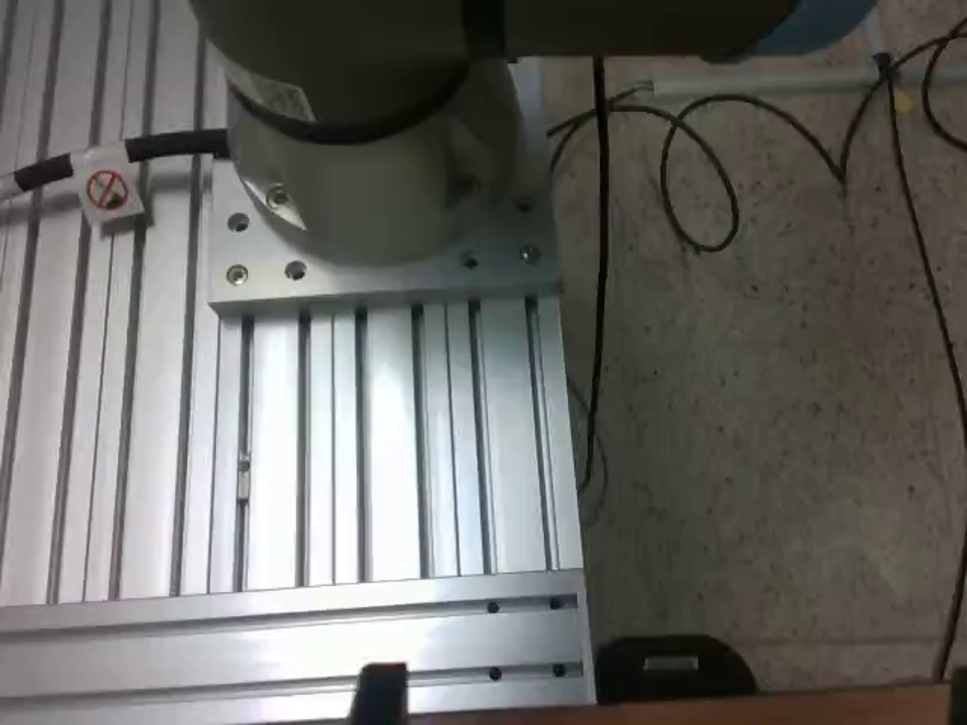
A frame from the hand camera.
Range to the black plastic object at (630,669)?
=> 31.0 in
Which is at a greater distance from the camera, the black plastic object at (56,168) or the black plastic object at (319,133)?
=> the black plastic object at (56,168)
